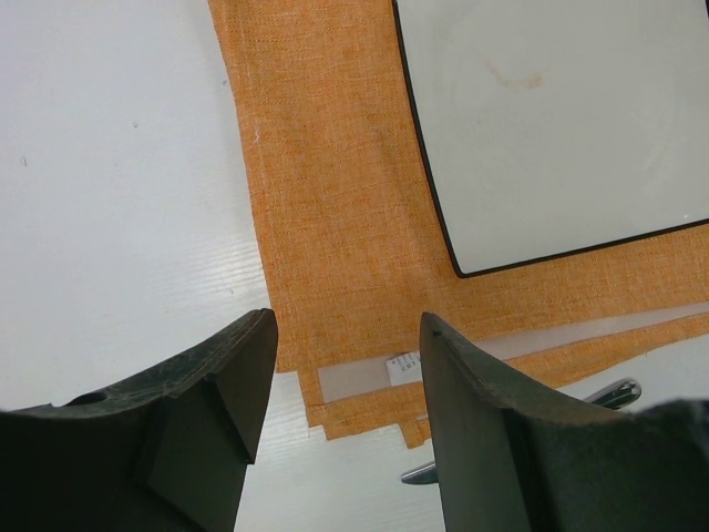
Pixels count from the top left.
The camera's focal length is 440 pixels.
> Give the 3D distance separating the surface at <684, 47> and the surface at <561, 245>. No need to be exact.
about 0.16 m
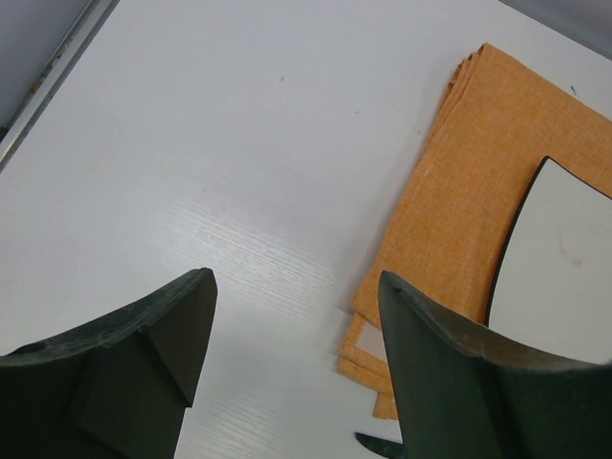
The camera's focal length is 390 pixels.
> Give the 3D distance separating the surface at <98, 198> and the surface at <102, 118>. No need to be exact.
about 0.08 m
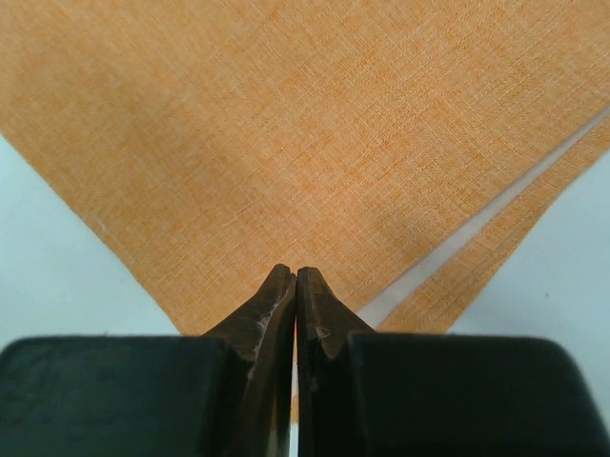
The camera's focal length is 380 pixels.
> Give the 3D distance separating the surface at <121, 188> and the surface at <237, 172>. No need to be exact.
about 0.09 m
